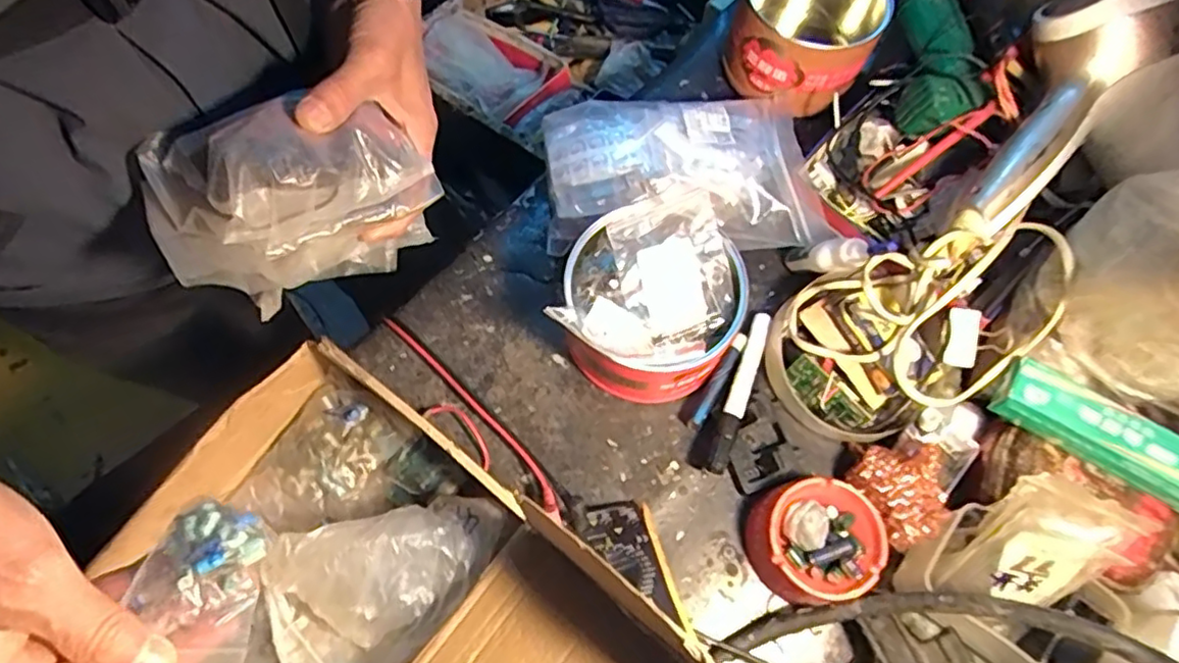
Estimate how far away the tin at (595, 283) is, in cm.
48.1
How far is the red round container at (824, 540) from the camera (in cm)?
46.0
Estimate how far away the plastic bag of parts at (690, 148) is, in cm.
55.2
